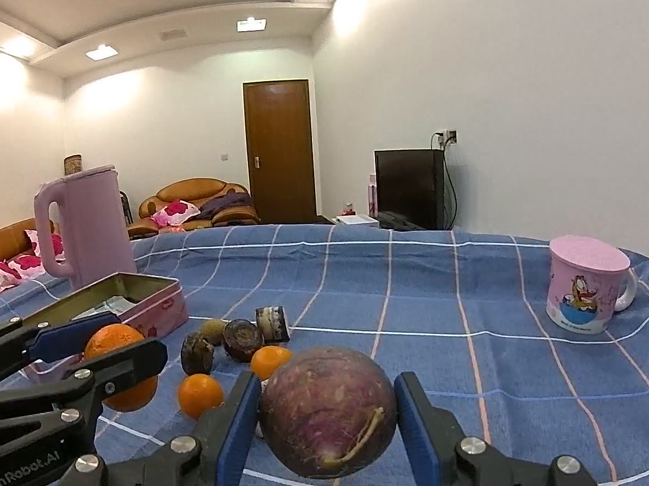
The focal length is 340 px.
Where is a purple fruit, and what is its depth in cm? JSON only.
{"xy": [328, 413], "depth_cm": 9.4}
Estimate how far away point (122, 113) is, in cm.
343.1
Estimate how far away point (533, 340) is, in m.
0.287
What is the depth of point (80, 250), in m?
0.463
